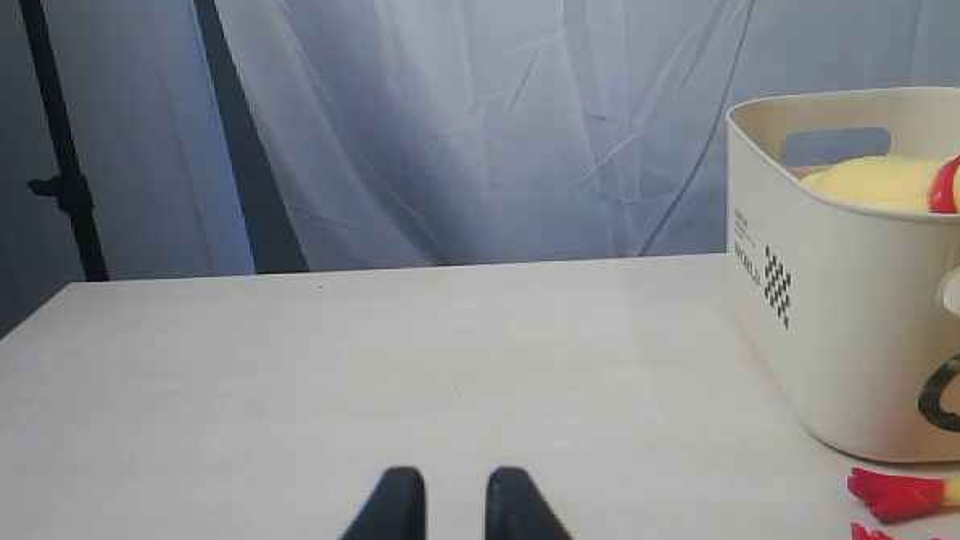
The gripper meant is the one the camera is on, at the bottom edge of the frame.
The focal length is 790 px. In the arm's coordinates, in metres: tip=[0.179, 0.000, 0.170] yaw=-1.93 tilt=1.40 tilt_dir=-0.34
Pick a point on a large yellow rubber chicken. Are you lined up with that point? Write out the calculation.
Large yellow rubber chicken: at (872, 181)
Spot straight below the gripper: below the image
Error right in the image ≈ 0.217 m
Error up in the image ≈ 0.315 m
Image right, in the arm's axes = (cos(yaw), sin(yaw)) = (cos(-1.93), sin(-1.93)) = (-0.352, -0.936)
Image up, in the arm's axes = (-sin(yaw), cos(yaw)) = (0.936, -0.352)
Move = error right × image right + error up × image up = 0.217 × (-0.352, -0.936) + 0.315 × (0.936, -0.352) = (0.218, -0.314) m
New position = tip + move = (0.179, 0.000) + (0.218, -0.314) = (0.397, -0.314) m
Length of the move = √(0.218² + (-0.314)²) = 0.382 m
Lined up (within 0.02 m)? 0.382 ≥ 0.02, so no
